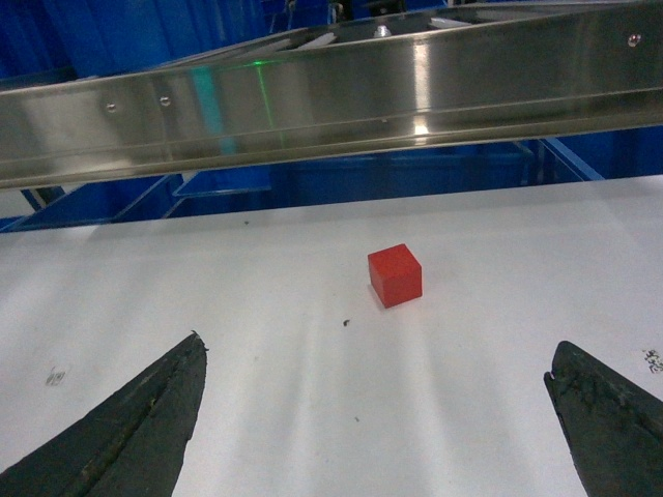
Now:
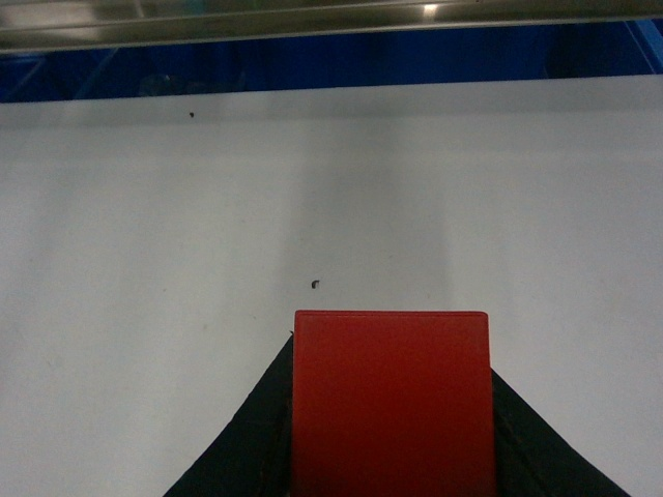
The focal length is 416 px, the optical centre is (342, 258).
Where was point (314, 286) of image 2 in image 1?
[345, 324]
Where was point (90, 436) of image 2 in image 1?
hidden
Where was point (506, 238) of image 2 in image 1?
[494, 284]
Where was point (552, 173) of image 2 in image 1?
[524, 242]
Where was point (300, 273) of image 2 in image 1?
[334, 317]
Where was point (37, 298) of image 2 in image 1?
[117, 347]
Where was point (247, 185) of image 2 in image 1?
[289, 263]
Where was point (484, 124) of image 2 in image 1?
[467, 216]
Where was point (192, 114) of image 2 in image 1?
[246, 222]
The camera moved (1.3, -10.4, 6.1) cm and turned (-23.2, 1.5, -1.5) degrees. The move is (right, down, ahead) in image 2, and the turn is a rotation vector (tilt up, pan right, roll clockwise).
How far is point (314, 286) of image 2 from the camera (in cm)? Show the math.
Same point in image 1: (345, 324)
Lens distortion: small
With the camera's turn undone = (345, 324) rotated by (23.2, -1.5, 1.5) degrees = (334, 153)
Shift in y = 153 - 286 = -133 px
Pixels from centre = 153 - 258 = -105 px
Depth = (focal length * move down - pixels from centre * move ahead) / shift = (416 * (-10.4) - (-105) * 6.1) / (-133) = (-4326.4 - (-640.5)) / (-133) = -3685.9 / (-133) = 27.7 cm
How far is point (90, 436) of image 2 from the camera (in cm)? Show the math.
Same point in image 1: hidden, so can't triangulate
Depth by eye ~ 24.8 cm
